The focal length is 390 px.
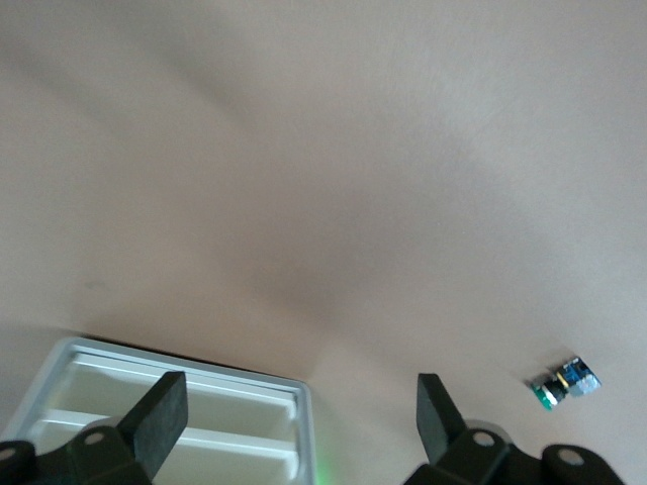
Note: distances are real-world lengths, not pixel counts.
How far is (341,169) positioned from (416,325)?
0.722ft

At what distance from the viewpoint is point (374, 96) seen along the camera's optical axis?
301 mm

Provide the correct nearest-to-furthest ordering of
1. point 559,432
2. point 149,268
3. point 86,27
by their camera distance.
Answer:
point 86,27, point 149,268, point 559,432

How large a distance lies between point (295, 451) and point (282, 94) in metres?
0.370

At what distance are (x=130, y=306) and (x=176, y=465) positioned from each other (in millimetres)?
166

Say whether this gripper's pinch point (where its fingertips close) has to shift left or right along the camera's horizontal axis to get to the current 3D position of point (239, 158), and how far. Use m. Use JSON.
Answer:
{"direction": "left", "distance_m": 0.062}

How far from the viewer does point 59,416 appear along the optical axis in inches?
14.22

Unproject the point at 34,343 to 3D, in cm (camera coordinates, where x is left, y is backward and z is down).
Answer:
(32.1, -42.7, 10.6)

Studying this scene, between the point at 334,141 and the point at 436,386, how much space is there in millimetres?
230

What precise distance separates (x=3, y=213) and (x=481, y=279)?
45.7 centimetres

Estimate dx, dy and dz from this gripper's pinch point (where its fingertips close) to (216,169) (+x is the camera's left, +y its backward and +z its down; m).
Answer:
(0.081, -0.161, -0.127)

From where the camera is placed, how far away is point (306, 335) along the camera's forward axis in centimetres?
45.2

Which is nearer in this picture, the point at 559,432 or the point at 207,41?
the point at 207,41

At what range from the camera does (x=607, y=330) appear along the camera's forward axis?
1.602 ft

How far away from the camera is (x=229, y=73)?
0.931ft

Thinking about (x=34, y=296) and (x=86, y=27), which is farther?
(x=34, y=296)

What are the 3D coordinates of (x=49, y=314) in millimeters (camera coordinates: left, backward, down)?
(290, -405, 71)

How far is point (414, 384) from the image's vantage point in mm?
524

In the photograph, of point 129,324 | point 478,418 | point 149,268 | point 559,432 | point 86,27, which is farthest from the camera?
point 559,432

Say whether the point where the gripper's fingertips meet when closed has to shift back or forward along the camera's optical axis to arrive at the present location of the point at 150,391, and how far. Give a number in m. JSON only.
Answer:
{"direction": "back", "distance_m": 0.033}

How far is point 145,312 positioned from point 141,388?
0.300ft

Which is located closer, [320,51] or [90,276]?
[320,51]

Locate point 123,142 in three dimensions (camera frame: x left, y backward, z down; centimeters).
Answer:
(16.0, -30.7, -8.2)

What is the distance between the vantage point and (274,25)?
268mm

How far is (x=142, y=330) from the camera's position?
16.85 inches

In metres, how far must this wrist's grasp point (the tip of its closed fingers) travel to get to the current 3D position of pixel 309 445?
0.320

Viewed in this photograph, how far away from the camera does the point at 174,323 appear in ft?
1.396
